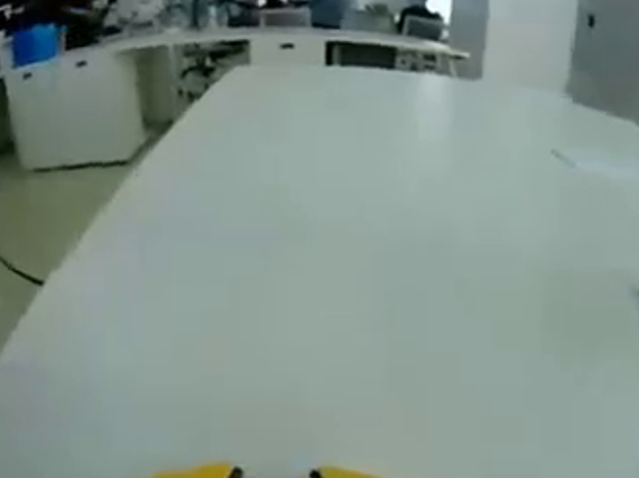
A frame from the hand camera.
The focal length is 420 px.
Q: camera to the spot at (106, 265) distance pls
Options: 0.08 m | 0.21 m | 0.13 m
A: 0.21 m
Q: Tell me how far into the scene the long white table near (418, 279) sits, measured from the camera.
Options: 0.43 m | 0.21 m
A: 0.21 m
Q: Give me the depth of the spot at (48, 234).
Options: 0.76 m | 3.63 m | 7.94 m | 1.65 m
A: 1.65 m
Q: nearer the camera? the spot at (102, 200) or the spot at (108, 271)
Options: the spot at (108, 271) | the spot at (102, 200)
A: the spot at (108, 271)
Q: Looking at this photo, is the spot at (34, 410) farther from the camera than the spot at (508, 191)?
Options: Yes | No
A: No
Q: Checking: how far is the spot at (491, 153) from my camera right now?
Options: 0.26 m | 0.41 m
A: 0.41 m
